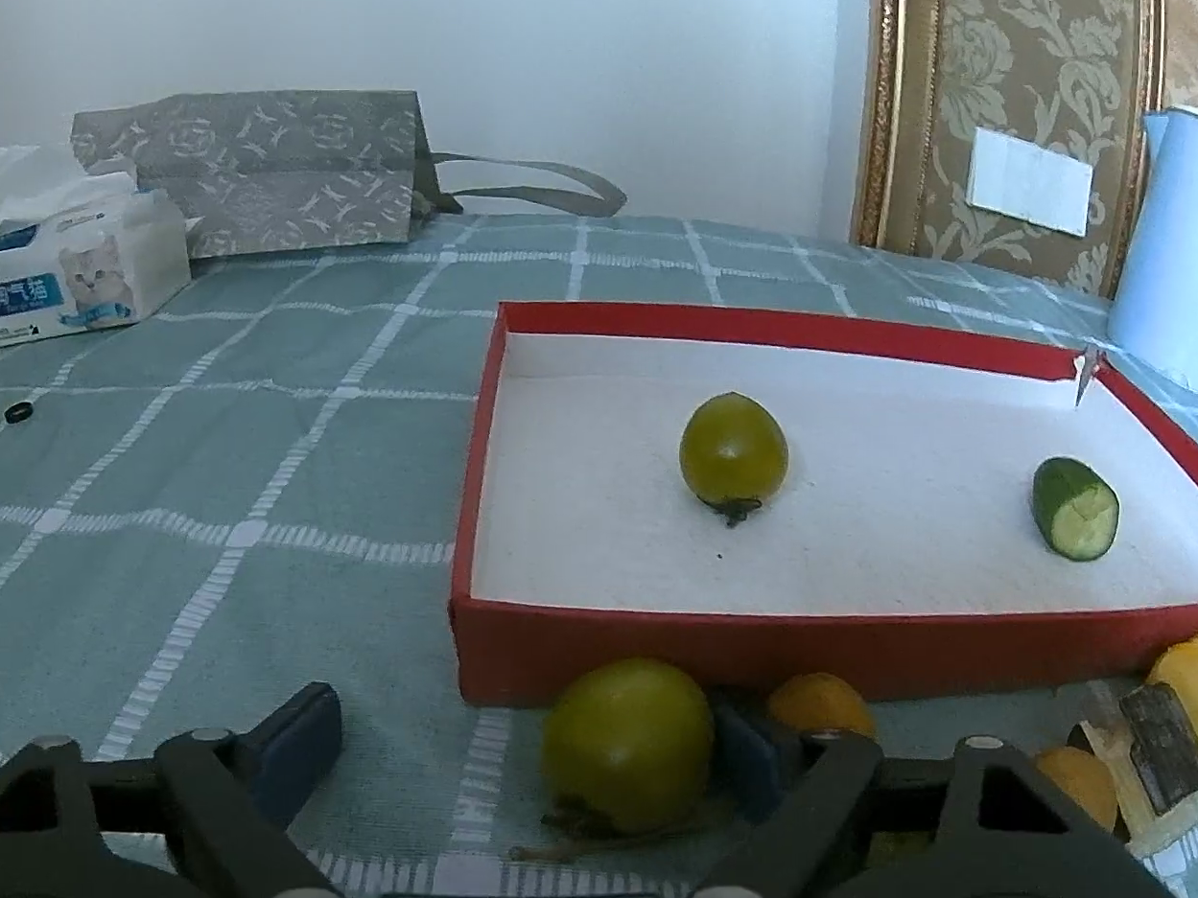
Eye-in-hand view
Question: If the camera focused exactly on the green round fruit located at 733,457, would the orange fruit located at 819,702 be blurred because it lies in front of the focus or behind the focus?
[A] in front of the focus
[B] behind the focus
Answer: [A]

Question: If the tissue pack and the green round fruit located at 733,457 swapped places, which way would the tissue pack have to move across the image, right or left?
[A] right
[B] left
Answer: [A]

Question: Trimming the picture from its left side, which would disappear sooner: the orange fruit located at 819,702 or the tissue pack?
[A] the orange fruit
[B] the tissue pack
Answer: [B]

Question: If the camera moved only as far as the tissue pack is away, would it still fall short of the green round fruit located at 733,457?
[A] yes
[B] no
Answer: [B]

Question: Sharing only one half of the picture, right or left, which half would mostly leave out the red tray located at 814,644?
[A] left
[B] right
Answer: [A]

